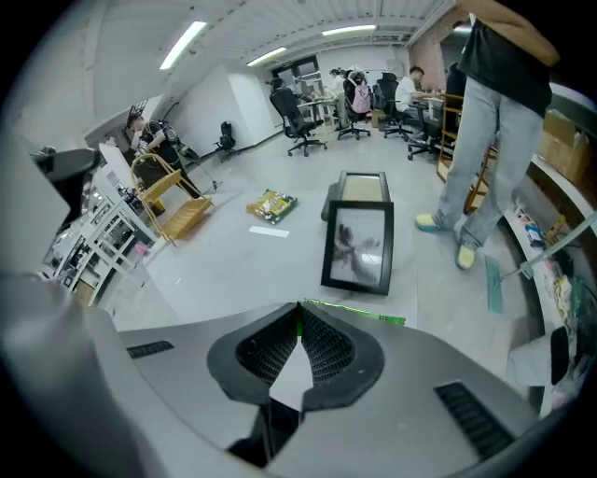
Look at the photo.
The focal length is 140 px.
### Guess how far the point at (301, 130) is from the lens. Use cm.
175.1 cm.

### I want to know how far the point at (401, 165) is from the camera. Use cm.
128.1 cm.

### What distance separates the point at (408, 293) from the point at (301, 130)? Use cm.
221.9 cm.

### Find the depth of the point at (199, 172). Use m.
3.255 m.

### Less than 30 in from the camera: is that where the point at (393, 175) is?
No.

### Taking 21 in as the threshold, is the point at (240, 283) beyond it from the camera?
No.

